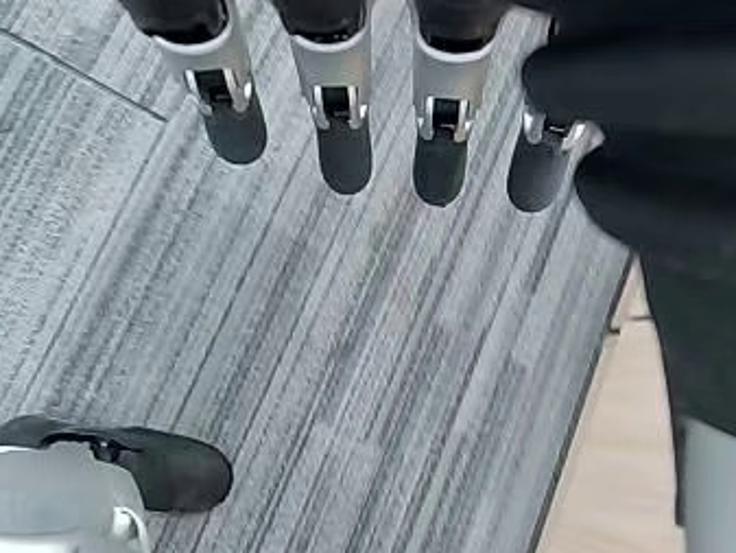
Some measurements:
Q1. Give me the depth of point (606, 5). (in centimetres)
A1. I'd estimate 5.3 centimetres.

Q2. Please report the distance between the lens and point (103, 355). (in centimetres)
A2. That's 58.8 centimetres.

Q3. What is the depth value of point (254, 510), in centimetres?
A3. Roughly 60.5 centimetres.

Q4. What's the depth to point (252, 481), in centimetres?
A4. Depth: 60.9 centimetres.

